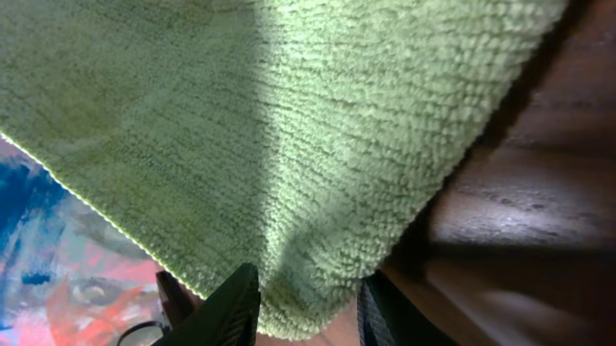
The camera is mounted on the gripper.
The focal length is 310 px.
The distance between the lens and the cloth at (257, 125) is 4.1 inches.
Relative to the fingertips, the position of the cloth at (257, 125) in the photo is higher.
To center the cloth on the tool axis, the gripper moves 0.6 inches to the left and 1.7 inches up.
